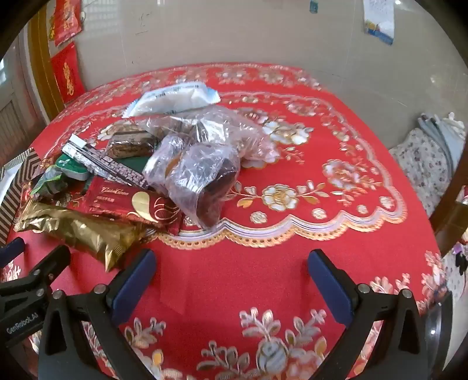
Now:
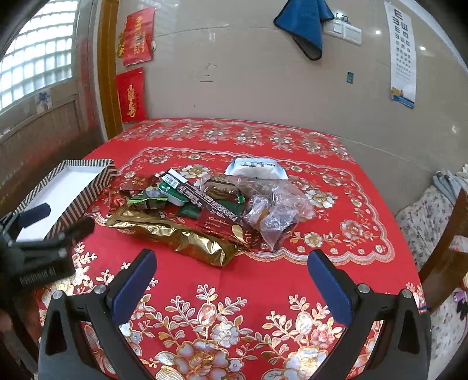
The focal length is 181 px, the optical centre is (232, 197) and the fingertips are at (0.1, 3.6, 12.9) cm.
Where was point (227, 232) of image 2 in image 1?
[125, 208]
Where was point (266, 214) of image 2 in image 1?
[174, 165]
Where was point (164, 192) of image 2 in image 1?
[61, 167]
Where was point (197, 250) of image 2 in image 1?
[86, 246]
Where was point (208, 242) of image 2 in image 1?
[91, 232]
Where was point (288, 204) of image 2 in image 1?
[224, 140]
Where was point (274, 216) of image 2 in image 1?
[187, 166]
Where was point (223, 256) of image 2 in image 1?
[109, 254]
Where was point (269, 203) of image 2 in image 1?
[185, 144]
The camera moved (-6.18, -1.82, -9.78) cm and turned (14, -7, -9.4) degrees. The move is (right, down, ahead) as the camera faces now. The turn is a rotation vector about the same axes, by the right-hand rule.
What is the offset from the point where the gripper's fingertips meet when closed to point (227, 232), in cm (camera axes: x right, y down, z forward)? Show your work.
Same point in image 1: (125, 208)
Lens distortion: too large to triangulate
Estimated depth ≈ 21.8 cm
Right of the camera ≈ -0.5 cm
Down from the camera ≈ 4.4 cm
From the fingertips = (right, down, depth) − fingertips = (-0.5, 4.4, 21.8) − (0.1, 3.6, 12.9) = (-0.6, 0.8, 8.9) cm
If I closed now, would that point be between the fingertips? no
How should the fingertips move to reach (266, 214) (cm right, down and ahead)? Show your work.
Same point in image 1: (174, 165)
Lens distortion: small
Without the rotation = (174, 165) rotated by (-14, 7, 9.4) degrees = (201, 203)
Parallax in x = 201 − 266 = -65 px
Pixels from centre = 201 − 232 = -31 px
Depth = (focal length × move right − pixels from centre × move ahead) / parallax = (181 × (-6.18) − (-31) × (-9.78)) / (-65) = (-1118.58 − 303.18) / (-65) = -1421.76 / (-65) = 21.9 cm
Right of the camera = (x − centre x) × depth / focal length = (266 − 232) × 21.9 / 181 = 4.1 cm
Down from the camera = (y − centre y) × depth / focal length = (214 − 197) × 21.9 / 181 = 2.1 cm
From the fingertips = (right, down, depth) − fingertips = (4.1, 2.1, 21.9) − (0.1, 3.6, 12.9) = (4.0, -1.5, 9.0) cm
If I closed now, would that point be between the fingertips? no
